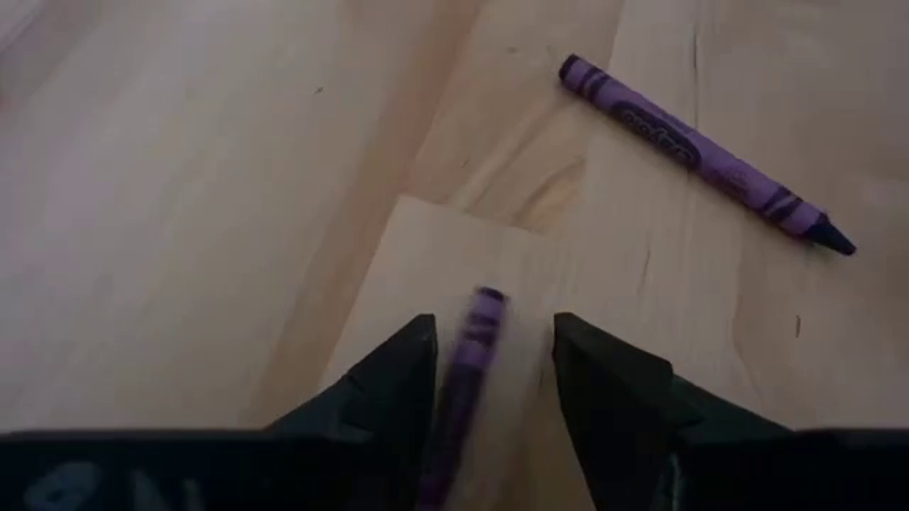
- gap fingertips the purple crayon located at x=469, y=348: 0.3 inches.
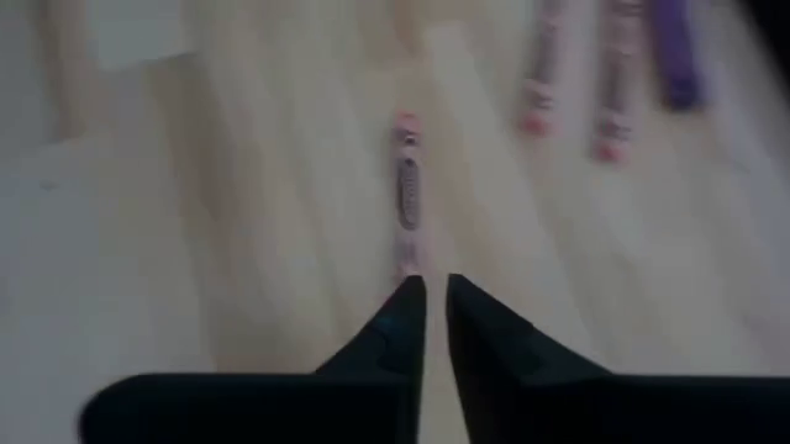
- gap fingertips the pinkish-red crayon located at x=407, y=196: 2.7 inches.
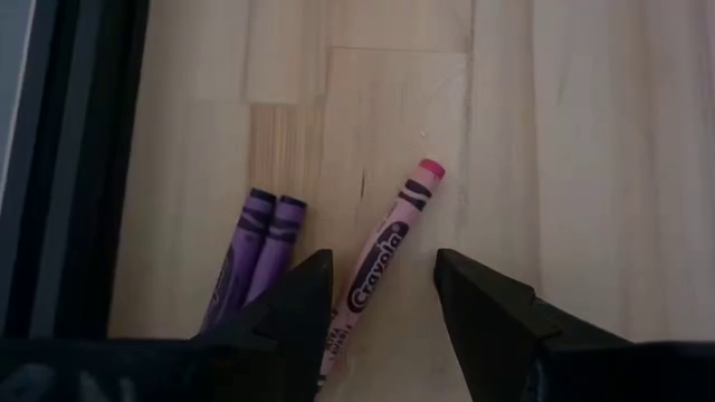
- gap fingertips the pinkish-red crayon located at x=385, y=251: 0.5 inches.
